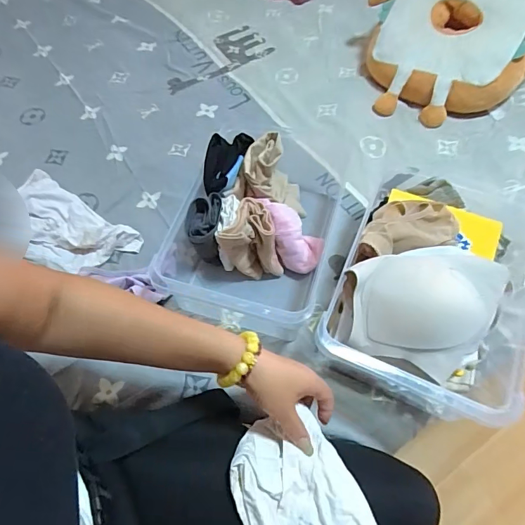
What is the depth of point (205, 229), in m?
0.647
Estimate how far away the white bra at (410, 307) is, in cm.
53.7
